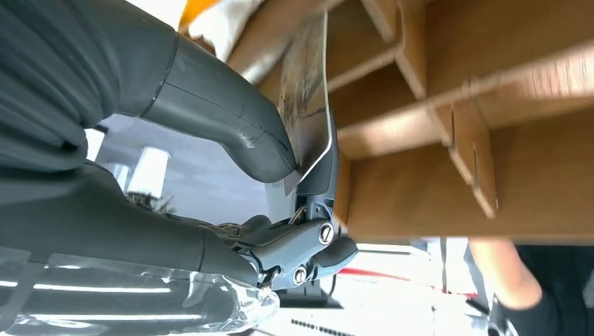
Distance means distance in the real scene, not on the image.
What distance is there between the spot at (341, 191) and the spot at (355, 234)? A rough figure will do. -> 4 centimetres
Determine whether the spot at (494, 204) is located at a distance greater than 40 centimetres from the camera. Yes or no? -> no
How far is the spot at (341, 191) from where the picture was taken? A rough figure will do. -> The depth is 25 centimetres.
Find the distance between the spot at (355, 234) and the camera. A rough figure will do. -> Roughly 25 centimetres from the viewpoint.
